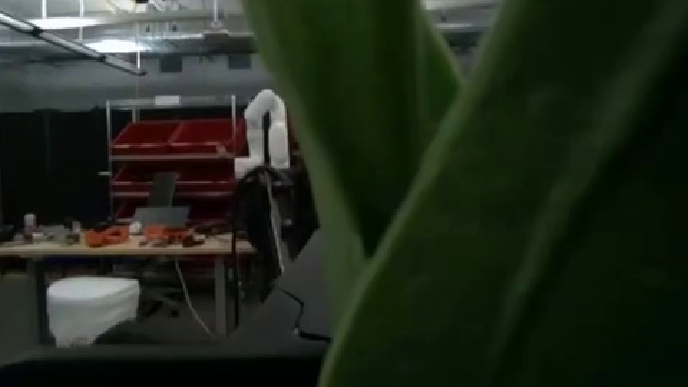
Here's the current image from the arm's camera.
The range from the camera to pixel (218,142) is 3488 mm.
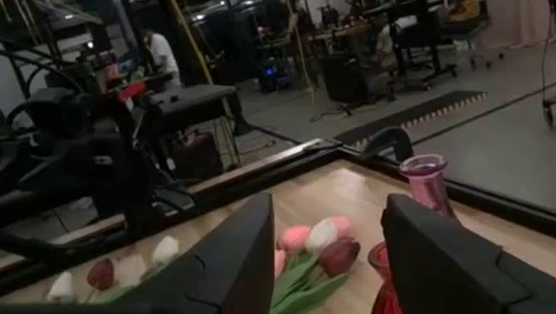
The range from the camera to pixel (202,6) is 5298 mm.
